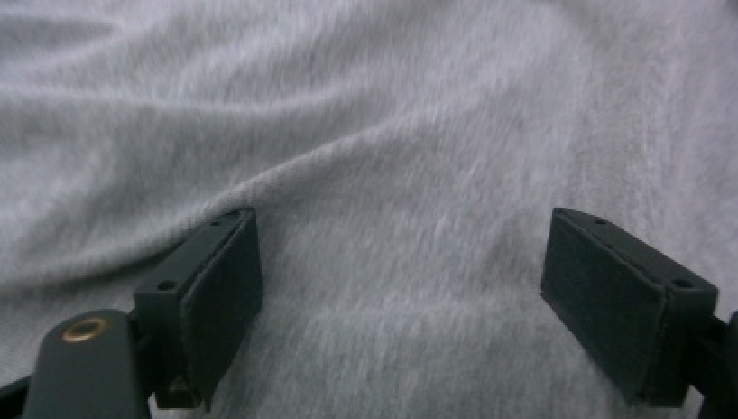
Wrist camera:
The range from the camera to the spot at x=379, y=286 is 10 centimeters.
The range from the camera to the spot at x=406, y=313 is 10 centimeters.
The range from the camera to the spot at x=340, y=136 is 13 centimeters.
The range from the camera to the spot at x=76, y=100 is 13 centimeters.
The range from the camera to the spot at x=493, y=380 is 9 centimeters.
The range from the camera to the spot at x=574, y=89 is 13 centimeters.
